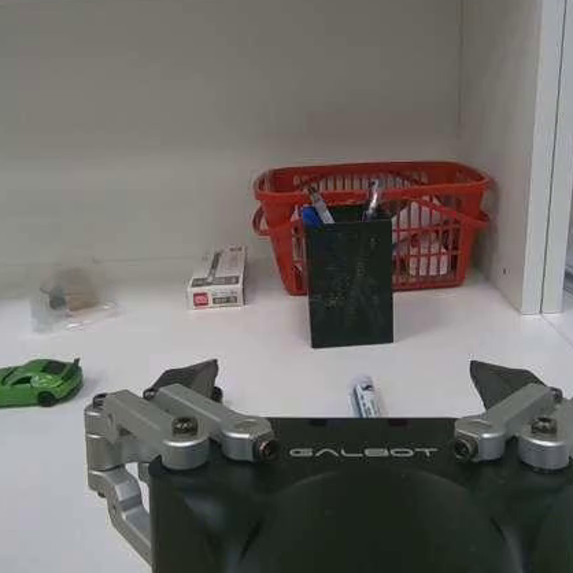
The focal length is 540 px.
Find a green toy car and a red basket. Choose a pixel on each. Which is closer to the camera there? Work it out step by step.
Green toy car: pixel (22, 381), depth ≈ 39.1 cm
Red basket: pixel (436, 210), depth ≈ 52.9 cm
Comparison: 39.1 < 52.9
Closer to the camera: green toy car
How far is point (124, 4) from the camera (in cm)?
63.7
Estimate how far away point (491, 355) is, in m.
0.44
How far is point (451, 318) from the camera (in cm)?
50.9
